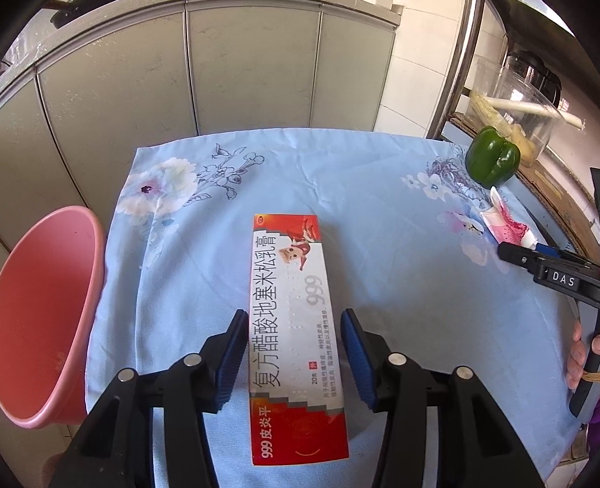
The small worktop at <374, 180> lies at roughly 0.222 m from the camera.
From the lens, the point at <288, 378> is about 0.087 m away.
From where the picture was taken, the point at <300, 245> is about 0.134 m away.
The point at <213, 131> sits 0.610 m from the camera.
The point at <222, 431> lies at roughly 0.085 m from the camera.
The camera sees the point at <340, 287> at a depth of 0.146 m.
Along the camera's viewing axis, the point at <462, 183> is 0.249 m out.
